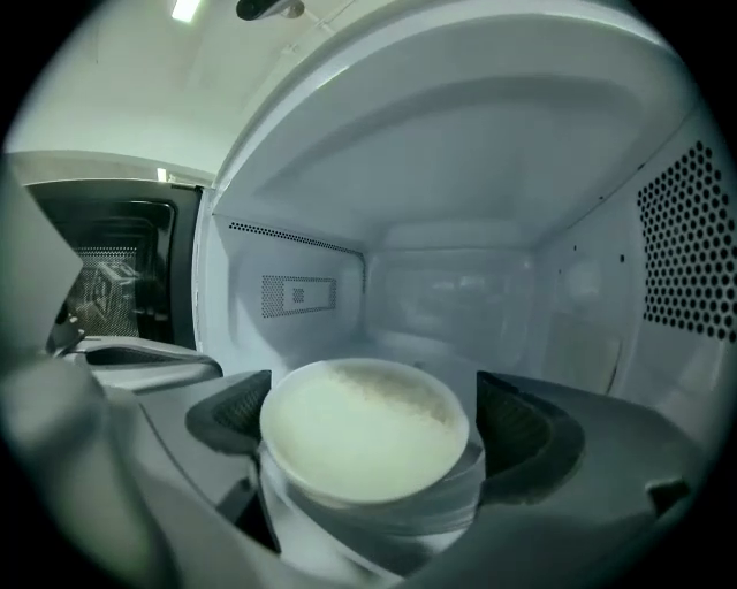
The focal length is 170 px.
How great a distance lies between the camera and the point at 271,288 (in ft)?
0.678

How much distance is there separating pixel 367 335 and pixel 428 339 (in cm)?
11.7

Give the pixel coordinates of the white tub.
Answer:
[363, 443]

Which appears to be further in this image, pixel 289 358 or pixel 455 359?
pixel 455 359

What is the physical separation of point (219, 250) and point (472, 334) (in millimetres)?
330

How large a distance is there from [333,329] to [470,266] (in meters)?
0.242

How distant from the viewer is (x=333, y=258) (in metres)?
0.272

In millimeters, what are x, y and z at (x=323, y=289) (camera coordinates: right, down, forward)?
(-74, -5, 282)

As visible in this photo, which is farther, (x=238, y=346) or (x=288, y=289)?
(x=288, y=289)

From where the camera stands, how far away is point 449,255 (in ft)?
0.803

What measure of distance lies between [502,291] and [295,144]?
269 millimetres

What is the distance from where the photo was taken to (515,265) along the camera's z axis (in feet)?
0.624

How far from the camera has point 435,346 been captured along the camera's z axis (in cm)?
27.0

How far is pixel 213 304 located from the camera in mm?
133

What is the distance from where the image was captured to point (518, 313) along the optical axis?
0.630ft

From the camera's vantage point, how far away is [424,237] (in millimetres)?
228

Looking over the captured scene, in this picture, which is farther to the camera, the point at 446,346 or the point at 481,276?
the point at 446,346

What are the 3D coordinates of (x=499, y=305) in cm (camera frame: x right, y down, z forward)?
(18.3, 1.8, 20.9)
